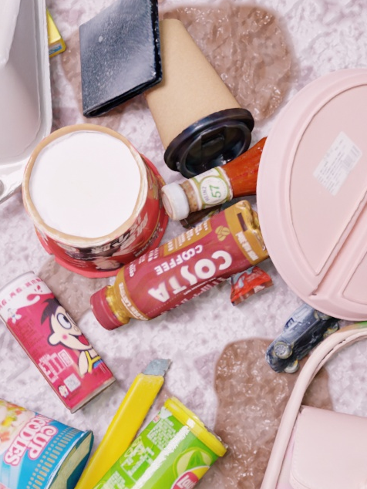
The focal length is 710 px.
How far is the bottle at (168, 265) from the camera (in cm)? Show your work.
Edges: (93, 314), (260, 225)
True size across the line of sight ≈ 17.4 cm
Size in pixels = √((260 - 93)² + (314 - 225)²) = 189 px
Depth = focal length × true size / size in pixels = 710 × 17.4 / 189 = 65.4 cm
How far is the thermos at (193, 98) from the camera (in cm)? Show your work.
Edges: (159, 23), (250, 143)
True size across the line of sight ≈ 14.4 cm
Size in pixels = √((250 - 159)² + (143 - 23)²) = 151 px
Depth = focal length × true size / size in pixels = 710 × 14.4 / 151 = 67.7 cm
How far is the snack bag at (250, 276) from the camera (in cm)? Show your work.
Edges: (221, 206), (253, 294)
True size across the line of sight ≈ 9.0 cm
Size in pixels = √((253 - 221)² + (294 - 206)²) = 94 px
Depth = focal length × true size / size in pixels = 710 × 9.0 / 94 = 68.0 cm
